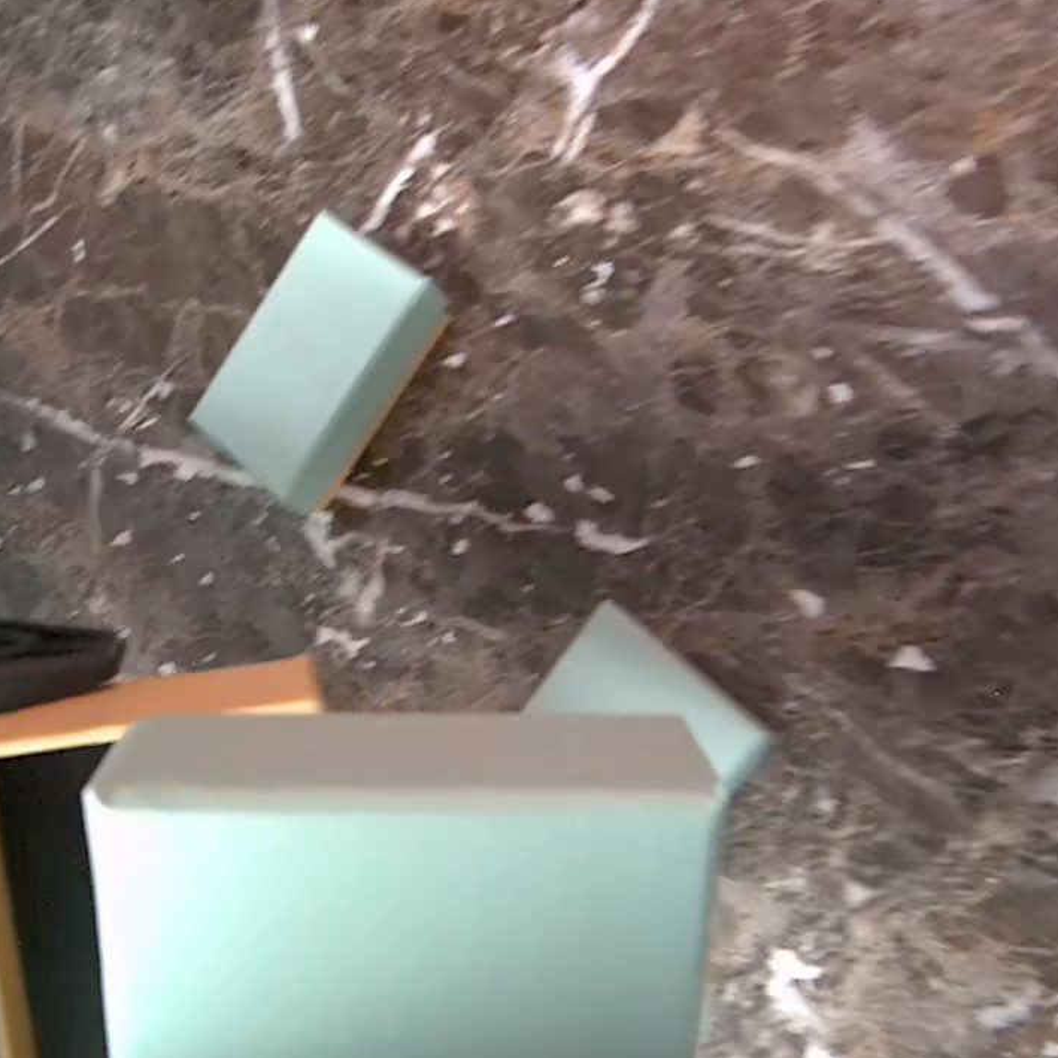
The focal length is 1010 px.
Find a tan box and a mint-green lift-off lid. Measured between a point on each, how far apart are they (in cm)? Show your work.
Tan box: at (27, 755), depth ≈ 14.4 cm
Mint-green lift-off lid: at (345, 326), depth ≈ 32.3 cm
Difference in the image plane ≈ 10.6 cm
Depth difference = 32.3 - 14.4 = 17.9 cm
Straight-line distance = sqrt(difference in the image plane^2 + depth difference^2) = sqrt(10.6^2 + 17.9^2) = 20.8 cm
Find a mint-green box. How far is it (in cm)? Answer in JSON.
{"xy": [405, 905], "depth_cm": 8.3}
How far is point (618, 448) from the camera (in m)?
0.303
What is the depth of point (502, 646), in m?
0.309
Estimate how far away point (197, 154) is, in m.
0.408
